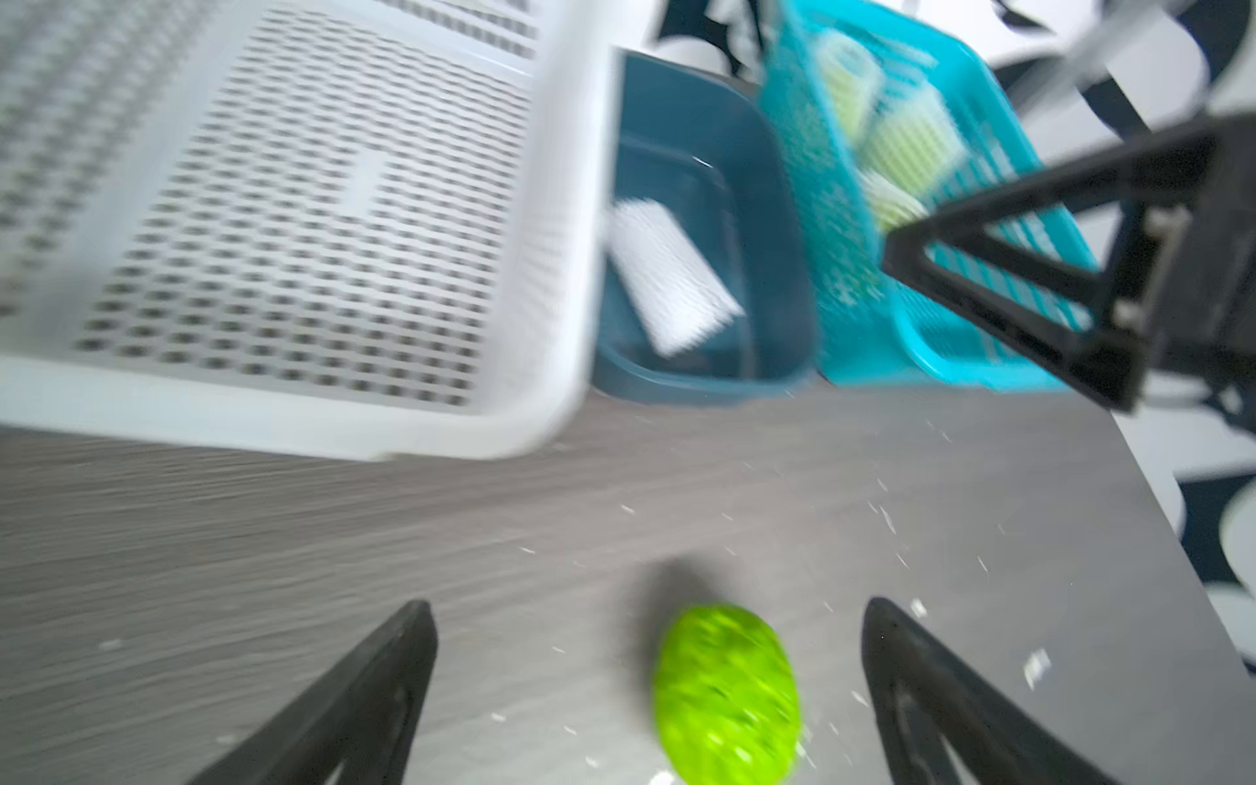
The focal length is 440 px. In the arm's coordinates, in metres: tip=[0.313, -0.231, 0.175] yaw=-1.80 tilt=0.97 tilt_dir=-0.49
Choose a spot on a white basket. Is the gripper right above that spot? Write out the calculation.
White basket: pixel (307, 189)
Where the gripper would land: (532, 615)
Gap right in the picture ≈ -0.157 m
Gap up in the picture ≈ 0.216 m
Picture right, in the arm's axes = (cos(yaw), sin(yaw)) = (cos(-1.80), sin(-1.80)) = (-0.227, -0.974)
Picture up, in the arm's axes = (-sin(yaw), cos(yaw)) = (0.974, -0.227)
Move = gap right · picture right + gap up · picture up = -0.157 · (-0.227, -0.974) + 0.216 · (0.974, -0.227) = (0.246, 0.104) m
Goal = tip + move = (0.313, -0.231) + (0.246, 0.104) = (0.559, -0.127) m
Length of the move = √(0.246² + 0.104²) = 0.267 m
Lined up (within 0.02 m)? 0.267 ≥ 0.02, so no
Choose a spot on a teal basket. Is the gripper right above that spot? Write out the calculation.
Teal basket: pixel (891, 336)
Where the gripper would land: (532, 615)
Gap right in the picture ≈ 0.184 m
Gap up in the picture ≈ 0.139 m
Picture right, in the arm's axes = (cos(yaw), sin(yaw)) = (cos(-1.80), sin(-1.80)) = (-0.227, -0.974)
Picture up, in the arm's axes = (-sin(yaw), cos(yaw)) = (0.974, -0.227)
Move = gap right · picture right + gap up · picture up = 0.184 · (-0.227, -0.974) + 0.139 · (0.974, -0.227) = (0.094, -0.211) m
Goal = tip + move = (0.313, -0.231) + (0.094, -0.211) = (0.407, -0.442) m
Length of the move = √(0.094² + (-0.211)²) = 0.231 m
Lined up (within 0.02 m)? 0.231 ≥ 0.02, so no
